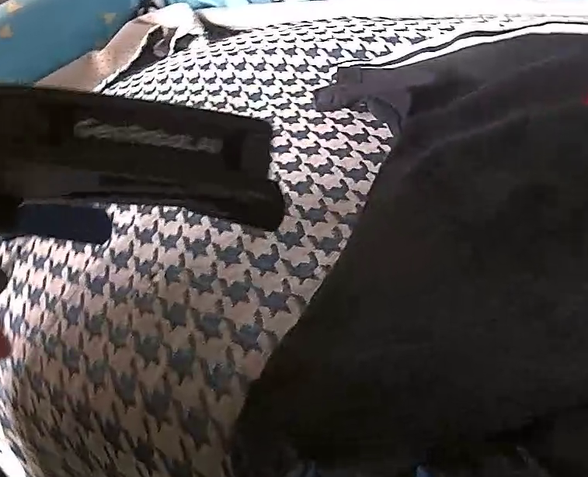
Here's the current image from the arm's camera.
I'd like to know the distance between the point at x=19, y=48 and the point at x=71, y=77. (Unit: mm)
83

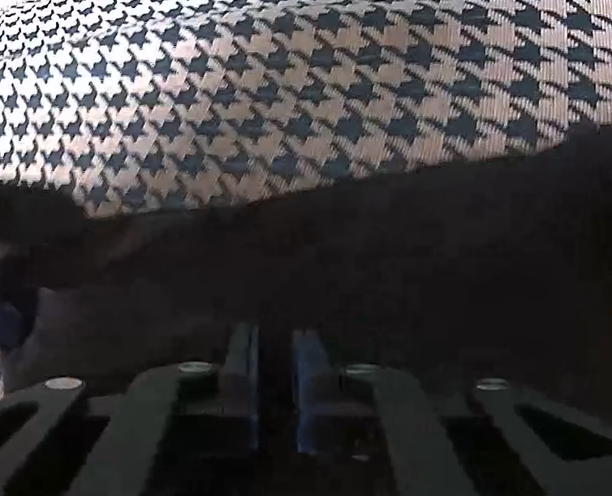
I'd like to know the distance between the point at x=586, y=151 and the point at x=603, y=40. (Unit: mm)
95

